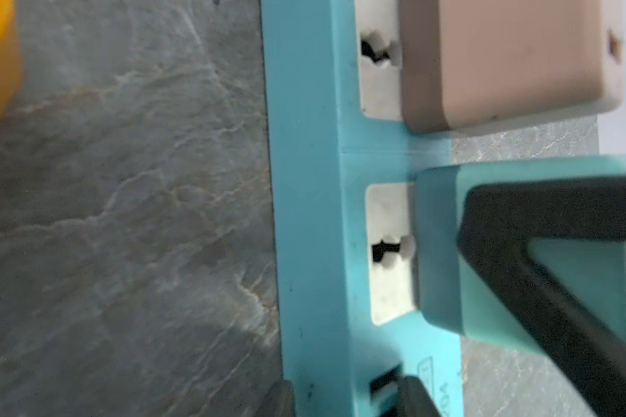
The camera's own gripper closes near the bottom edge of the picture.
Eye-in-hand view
- fingertip plane to the power strip at (305,214): 2.2 cm.
- the power strip at (305,214) alignment move from the tool axis: 0.7 cm to the left and 4.1 cm up.
